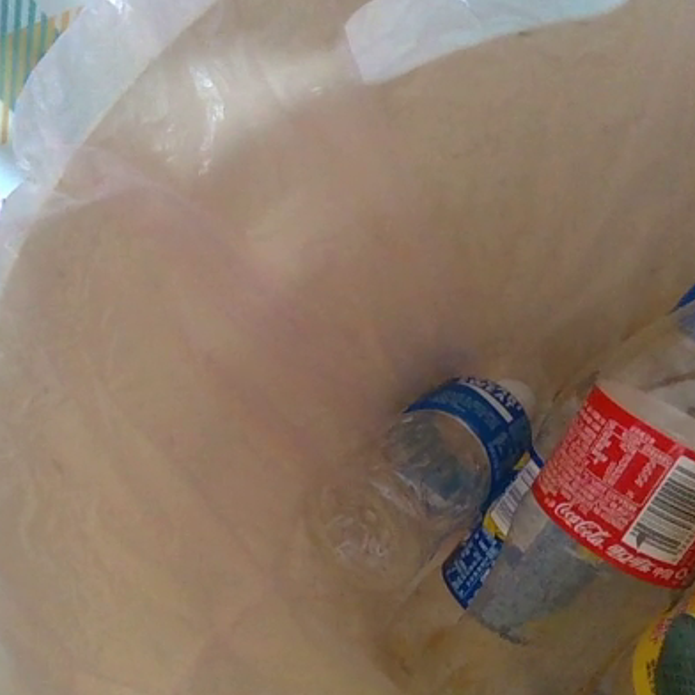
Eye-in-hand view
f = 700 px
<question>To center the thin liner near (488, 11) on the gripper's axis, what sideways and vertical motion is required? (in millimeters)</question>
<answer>Right by 54 mm / up by 83 mm.</answer>
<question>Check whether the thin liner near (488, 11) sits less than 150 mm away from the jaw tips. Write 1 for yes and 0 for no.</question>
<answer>0</answer>
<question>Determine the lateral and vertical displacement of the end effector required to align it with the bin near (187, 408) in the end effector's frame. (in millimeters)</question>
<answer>Left by 42 mm / down by 39 mm.</answer>
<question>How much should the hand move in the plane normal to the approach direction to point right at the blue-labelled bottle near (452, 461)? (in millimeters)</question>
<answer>Right by 70 mm / down by 105 mm.</answer>
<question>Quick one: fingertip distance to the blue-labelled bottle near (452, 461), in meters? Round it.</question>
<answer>0.25 m.</answer>
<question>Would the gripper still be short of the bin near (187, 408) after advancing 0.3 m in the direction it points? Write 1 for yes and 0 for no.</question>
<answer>0</answer>
